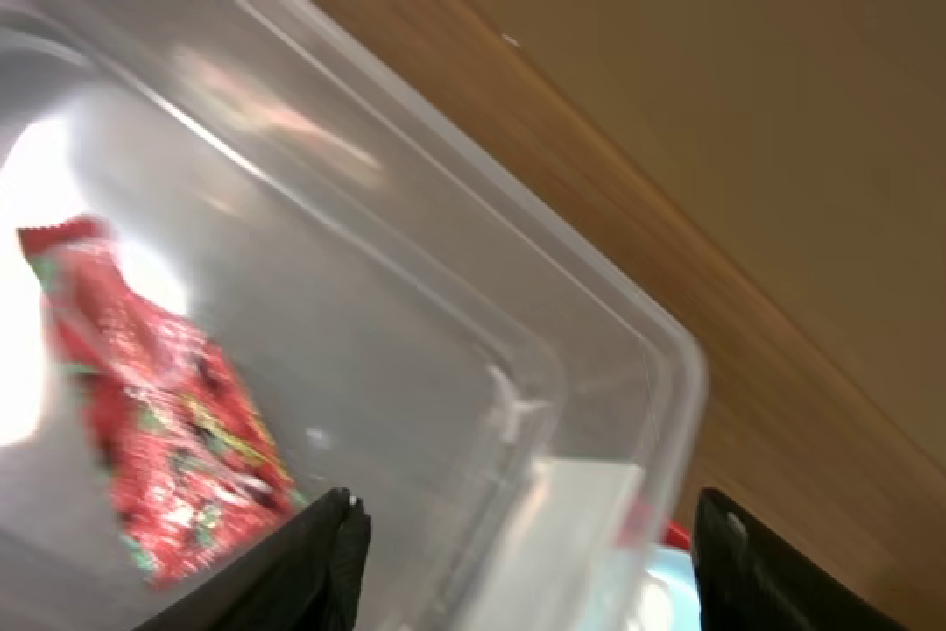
### Let me know the length of the wrapper near x=153, y=421. Measure in centimetres. No need to be exact.
I'd put the wrapper near x=153, y=421 at 14 centimeters.

### how far away is the wrapper near x=153, y=421 from the camera in this shot
Measure in centimetres. No need to be exact.
21 centimeters or so.

